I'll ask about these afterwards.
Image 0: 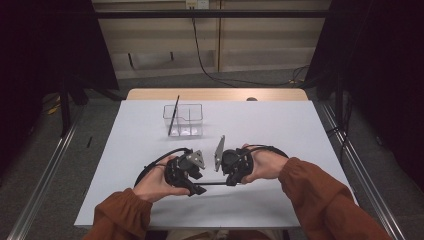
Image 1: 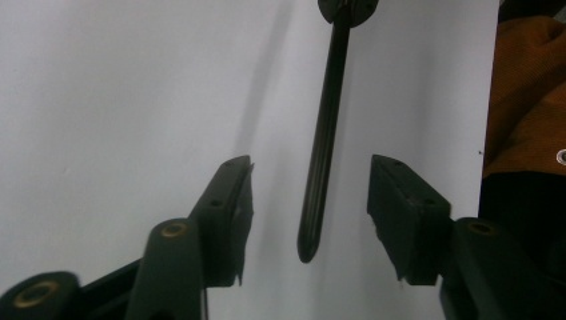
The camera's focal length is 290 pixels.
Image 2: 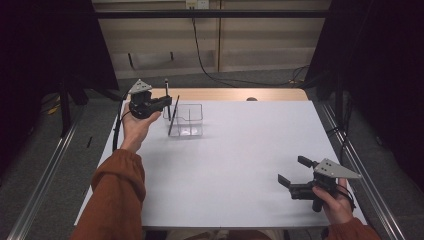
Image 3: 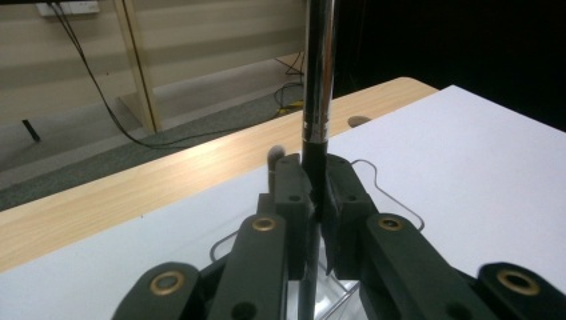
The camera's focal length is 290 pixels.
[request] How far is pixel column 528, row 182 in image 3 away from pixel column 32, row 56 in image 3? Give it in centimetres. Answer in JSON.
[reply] {"result_cm": 135.3}
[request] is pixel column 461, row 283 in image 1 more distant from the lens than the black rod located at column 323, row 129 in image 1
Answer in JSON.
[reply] {"result": false}
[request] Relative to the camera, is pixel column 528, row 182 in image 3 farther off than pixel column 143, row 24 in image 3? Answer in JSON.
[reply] {"result": false}
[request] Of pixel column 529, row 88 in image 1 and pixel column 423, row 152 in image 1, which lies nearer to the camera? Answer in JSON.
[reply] {"result": "pixel column 423, row 152 in image 1"}
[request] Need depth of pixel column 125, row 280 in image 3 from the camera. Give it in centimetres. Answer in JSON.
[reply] {"result_cm": 22.6}
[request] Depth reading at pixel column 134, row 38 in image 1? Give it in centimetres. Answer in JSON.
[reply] {"result_cm": 17.1}
